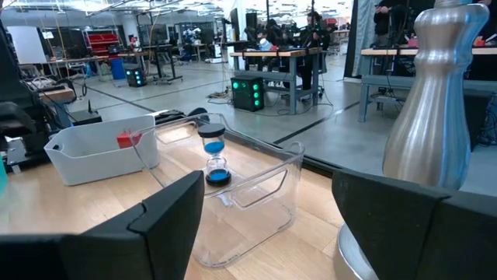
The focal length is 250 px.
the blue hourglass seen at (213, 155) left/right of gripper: Left.
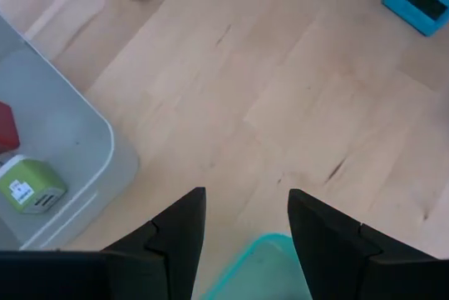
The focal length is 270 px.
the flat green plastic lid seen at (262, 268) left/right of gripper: Right.
